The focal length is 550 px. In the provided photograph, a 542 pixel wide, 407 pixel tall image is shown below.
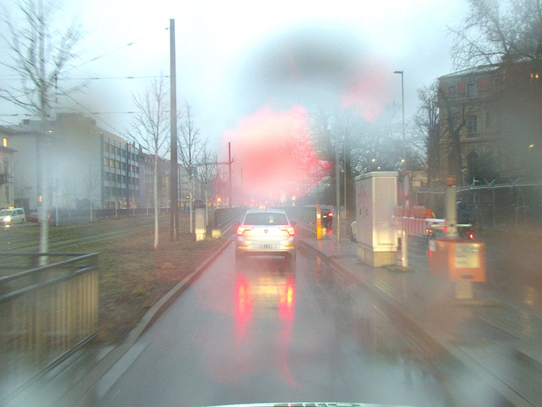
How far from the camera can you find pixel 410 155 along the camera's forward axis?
10920 millimetres

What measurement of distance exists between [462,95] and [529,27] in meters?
0.68

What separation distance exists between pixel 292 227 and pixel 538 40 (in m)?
10.5

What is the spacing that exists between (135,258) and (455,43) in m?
12.7

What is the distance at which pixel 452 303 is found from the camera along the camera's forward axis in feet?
25.3

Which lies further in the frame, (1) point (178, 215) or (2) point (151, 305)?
(1) point (178, 215)

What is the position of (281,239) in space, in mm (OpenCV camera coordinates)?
(276, 906, 14367)

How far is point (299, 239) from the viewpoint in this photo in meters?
14.3

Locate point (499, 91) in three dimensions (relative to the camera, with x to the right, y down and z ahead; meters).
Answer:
(1.79, -0.83, 4.22)

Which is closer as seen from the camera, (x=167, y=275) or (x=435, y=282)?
(x=435, y=282)

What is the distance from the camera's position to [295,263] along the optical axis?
1436 centimetres

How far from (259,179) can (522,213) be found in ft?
33.8

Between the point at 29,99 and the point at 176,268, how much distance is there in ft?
15.6

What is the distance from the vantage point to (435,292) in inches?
328

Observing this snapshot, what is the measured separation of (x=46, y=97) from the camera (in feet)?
30.2

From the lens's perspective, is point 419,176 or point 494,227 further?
point 419,176

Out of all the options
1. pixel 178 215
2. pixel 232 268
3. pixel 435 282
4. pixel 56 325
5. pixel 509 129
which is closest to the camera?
pixel 509 129

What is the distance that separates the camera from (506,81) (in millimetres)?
4336

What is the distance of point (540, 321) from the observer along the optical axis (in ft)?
13.5

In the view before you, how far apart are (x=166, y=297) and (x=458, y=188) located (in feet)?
15.7

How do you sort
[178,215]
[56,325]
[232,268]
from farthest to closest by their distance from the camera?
[178,215] → [232,268] → [56,325]

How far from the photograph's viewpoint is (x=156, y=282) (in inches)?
404

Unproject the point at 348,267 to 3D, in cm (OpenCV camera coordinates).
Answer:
(183, 145, 1293)
